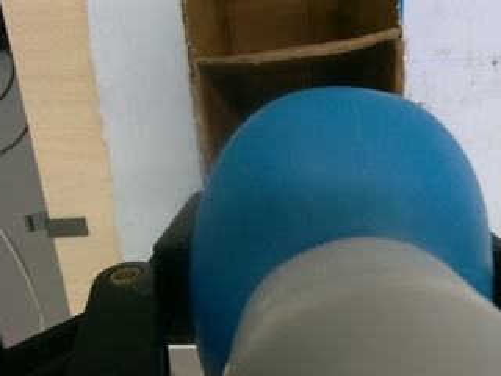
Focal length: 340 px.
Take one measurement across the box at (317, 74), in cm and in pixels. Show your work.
Physical size ≈ 10.1 cm
Edge pixels: (191, 88), (402, 66)
Apparent size = sqrt((402 - 191)^2 + (88 - 66)^2) = 212 px
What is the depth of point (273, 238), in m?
0.077
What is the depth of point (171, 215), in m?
0.355
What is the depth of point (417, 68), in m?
0.319
